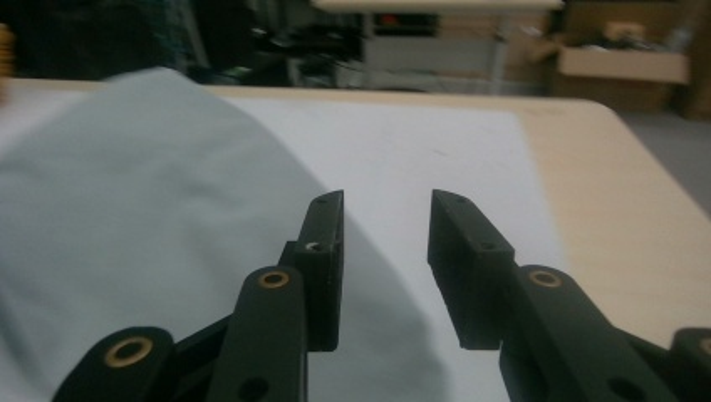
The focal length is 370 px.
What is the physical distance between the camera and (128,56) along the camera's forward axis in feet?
5.794

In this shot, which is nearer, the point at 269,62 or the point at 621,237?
the point at 621,237

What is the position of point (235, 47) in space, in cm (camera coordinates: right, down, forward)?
(-75.6, -96.4, 229.8)

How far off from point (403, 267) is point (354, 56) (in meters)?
2.748

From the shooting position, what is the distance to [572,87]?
1.844 m

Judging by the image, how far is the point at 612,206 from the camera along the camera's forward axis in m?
0.262

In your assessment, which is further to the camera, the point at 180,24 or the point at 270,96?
the point at 180,24

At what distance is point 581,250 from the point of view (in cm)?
22.3

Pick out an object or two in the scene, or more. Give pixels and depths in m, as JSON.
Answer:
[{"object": "cloth", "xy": [126, 208], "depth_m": 0.245}]

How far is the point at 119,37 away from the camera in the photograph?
67.50 inches

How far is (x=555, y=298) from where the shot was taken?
0.206 ft

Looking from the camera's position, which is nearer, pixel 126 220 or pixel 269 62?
pixel 126 220

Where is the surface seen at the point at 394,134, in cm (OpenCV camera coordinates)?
(3.8, -6.1, 34.4)

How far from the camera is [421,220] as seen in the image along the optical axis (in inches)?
9.59

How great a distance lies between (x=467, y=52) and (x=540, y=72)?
2.522 ft

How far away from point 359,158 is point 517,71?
7.540ft

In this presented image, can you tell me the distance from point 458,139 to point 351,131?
10.1cm

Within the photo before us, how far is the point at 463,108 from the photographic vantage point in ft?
1.288
